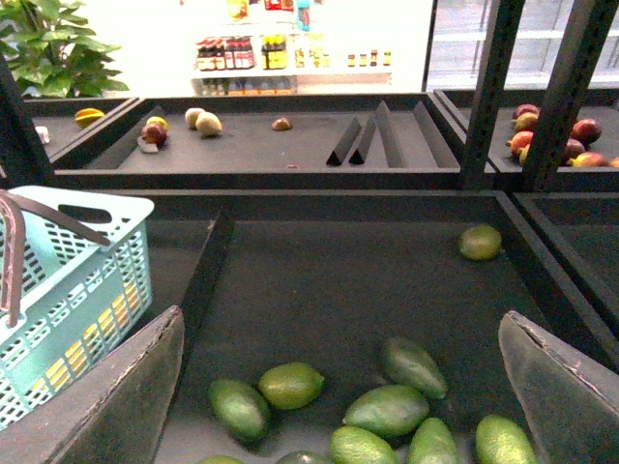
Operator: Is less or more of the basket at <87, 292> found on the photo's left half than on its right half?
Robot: More.
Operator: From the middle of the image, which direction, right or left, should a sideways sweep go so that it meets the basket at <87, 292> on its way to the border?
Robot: Left.
